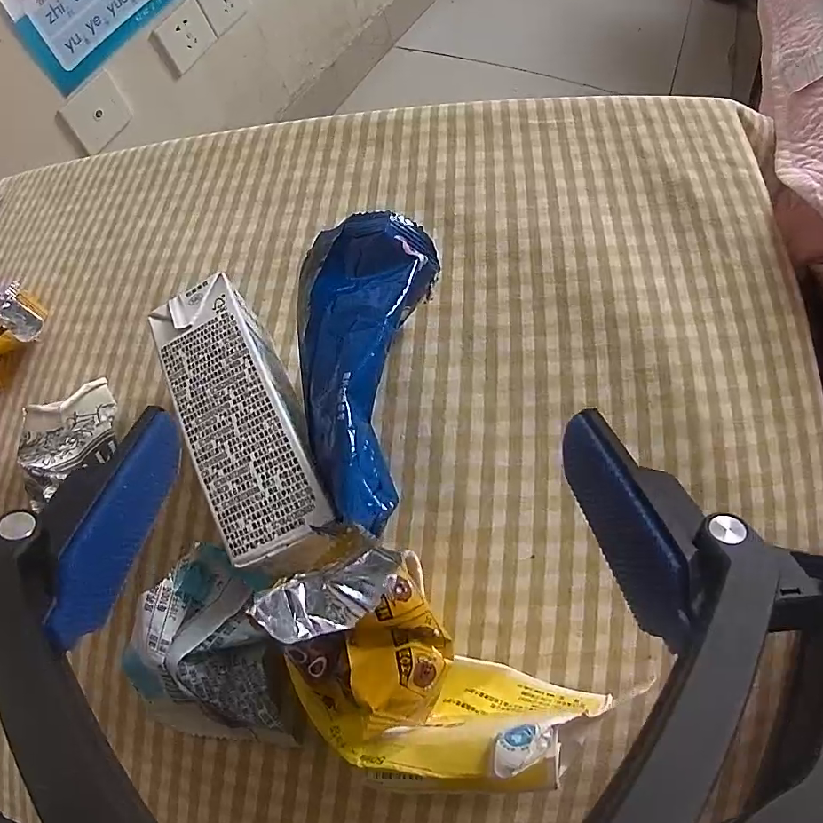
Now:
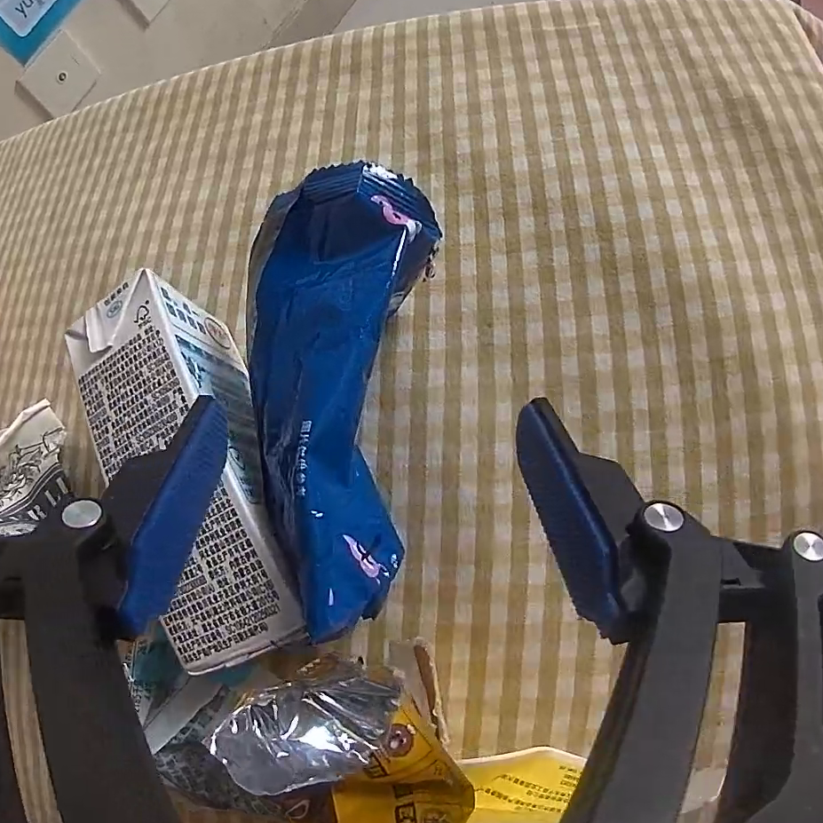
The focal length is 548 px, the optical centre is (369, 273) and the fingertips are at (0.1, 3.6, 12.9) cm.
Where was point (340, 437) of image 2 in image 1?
[370, 389]
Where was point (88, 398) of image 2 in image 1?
[169, 362]
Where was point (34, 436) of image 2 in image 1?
[90, 407]
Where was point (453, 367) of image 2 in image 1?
[442, 367]
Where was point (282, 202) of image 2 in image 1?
[327, 236]
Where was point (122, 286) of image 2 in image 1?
[197, 286]
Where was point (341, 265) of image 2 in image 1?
[370, 280]
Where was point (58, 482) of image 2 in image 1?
[109, 445]
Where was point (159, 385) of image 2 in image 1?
[232, 353]
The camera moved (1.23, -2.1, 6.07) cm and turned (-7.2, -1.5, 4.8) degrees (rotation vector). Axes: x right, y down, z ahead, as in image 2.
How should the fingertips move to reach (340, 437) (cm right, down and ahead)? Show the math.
Match in image 1: (370, 389)
Lens distortion: small
Corrected for the turn = (370, 389) rotated by (7.2, 1.5, -4.8) degrees = (391, 318)
Parallax in y = 318 - 437 = -119 px
Pixels from centre = 318 - 273 = 45 px
Depth = (focal length * move down - pixels from centre * move ahead) / parallax = (548 * (-2.1) - 45 * 6.07) / (-119) = (-1150.8 - 273.15) / (-119) = -1423.95 / (-119) = 12.0 cm
Right of the camera = (x - centre x) * depth / focal length = (340 - 369) * 12.0 / 548 = -0.6 cm
Down from the camera = (y - centre y) * depth / focal length = (437 - 273) * 12.0 / 548 = 3.6 cm
Offset = (right, down, depth) - fingertips = (-0.6, 3.6, 12.0) - (0.1, 3.6, 12.9) = (-0.7, 0.0, -0.9) cm
Between the fingers? yes
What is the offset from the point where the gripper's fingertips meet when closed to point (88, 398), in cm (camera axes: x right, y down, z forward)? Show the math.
Match in image 1: (169, 362)
Lens distortion: too large to triangulate
Depth ≈ 13.9 cm
Right of the camera ≈ -8.1 cm
Down from the camera ≈ 3.6 cm
Offset = (right, down, depth) - fingertips = (-8.1, 3.6, 13.9) - (0.1, 3.6, 12.9) = (-8.2, 0.0, 1.0) cm
Between the fingers? no
